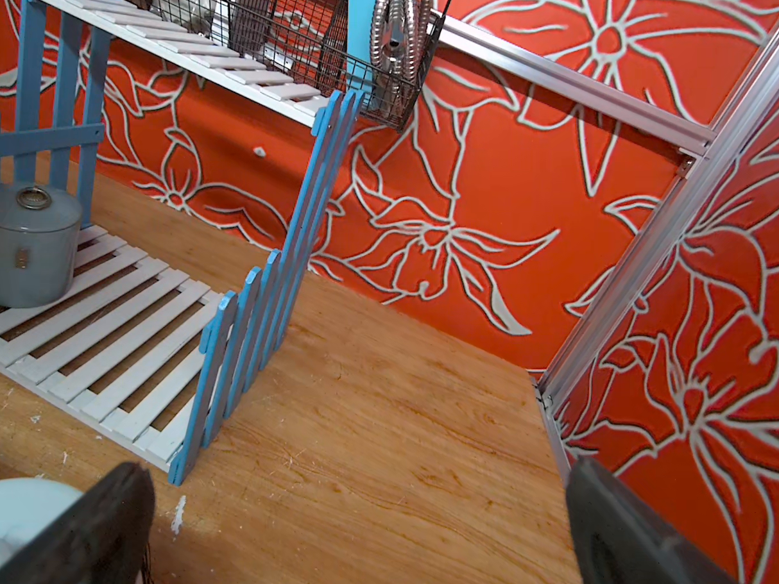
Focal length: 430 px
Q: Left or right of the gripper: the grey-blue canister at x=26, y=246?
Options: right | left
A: left
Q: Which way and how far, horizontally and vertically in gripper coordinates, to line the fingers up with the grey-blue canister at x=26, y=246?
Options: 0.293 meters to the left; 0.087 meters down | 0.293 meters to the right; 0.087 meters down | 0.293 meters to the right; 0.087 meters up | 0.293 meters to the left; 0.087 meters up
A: 0.293 meters to the left; 0.087 meters down
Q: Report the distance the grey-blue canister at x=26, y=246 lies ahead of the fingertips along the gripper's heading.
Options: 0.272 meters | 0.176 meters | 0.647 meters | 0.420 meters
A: 0.272 meters
